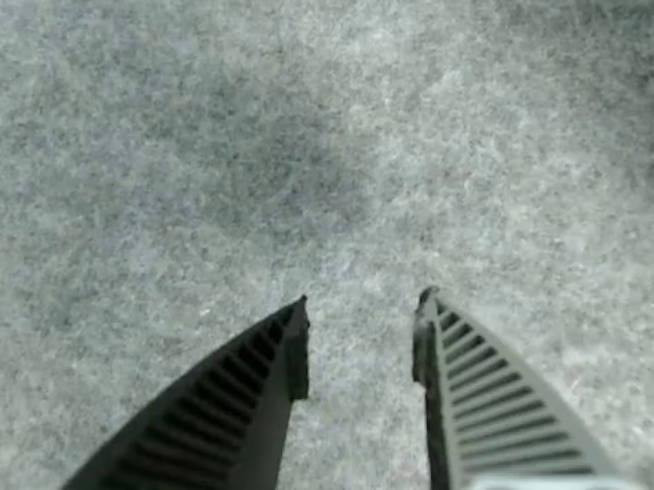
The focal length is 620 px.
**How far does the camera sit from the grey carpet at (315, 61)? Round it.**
Around 17 cm

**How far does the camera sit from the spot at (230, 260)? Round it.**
Around 17 cm

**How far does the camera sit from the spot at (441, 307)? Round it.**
Around 12 cm

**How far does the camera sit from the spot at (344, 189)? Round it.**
Around 17 cm

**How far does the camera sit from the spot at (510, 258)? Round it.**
Around 16 cm

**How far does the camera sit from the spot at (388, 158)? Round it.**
Around 17 cm

